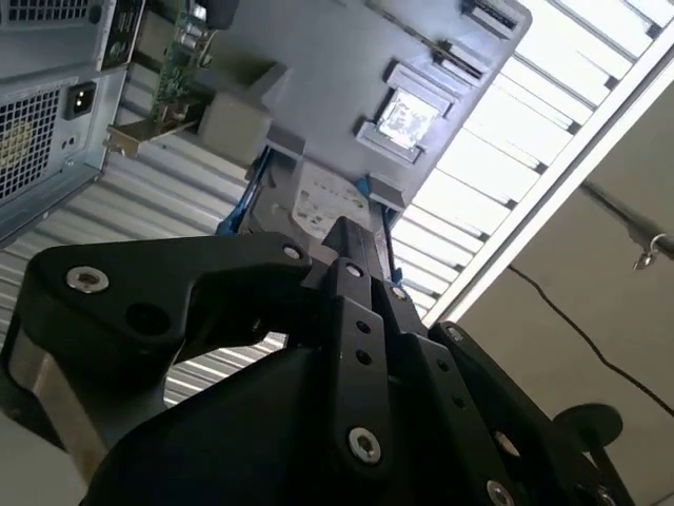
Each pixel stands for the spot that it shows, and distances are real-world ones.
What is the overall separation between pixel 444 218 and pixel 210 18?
252 mm

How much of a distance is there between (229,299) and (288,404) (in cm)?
3.2

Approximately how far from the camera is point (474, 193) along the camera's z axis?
374 mm

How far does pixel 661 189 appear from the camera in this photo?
103.7 centimetres

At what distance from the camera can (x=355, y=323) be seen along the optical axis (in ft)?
0.299

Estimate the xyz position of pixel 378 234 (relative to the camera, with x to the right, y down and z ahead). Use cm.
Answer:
(3.0, -1.3, 30.1)

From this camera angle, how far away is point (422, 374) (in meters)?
0.086

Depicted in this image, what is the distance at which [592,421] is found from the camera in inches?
71.81

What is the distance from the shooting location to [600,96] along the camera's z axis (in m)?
0.329

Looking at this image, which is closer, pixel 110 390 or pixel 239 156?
pixel 110 390

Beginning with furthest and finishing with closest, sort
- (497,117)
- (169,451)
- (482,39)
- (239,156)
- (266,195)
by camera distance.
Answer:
1. (497,117)
2. (482,39)
3. (266,195)
4. (239,156)
5. (169,451)

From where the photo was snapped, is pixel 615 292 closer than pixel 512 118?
No

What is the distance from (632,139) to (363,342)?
1.141m

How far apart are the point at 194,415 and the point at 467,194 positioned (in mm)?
350

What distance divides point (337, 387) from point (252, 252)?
0.044m

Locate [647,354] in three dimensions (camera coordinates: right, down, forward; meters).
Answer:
(1.206, 0.398, 1.599)

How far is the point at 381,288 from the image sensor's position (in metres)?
0.124

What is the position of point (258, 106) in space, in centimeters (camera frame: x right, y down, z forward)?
(-3.8, -7.0, 20.1)

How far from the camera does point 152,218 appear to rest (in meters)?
0.390

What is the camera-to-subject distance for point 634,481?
210.1cm

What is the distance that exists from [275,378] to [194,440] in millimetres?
20

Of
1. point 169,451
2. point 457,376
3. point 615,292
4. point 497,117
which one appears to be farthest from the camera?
point 615,292

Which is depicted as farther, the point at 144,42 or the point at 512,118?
the point at 512,118
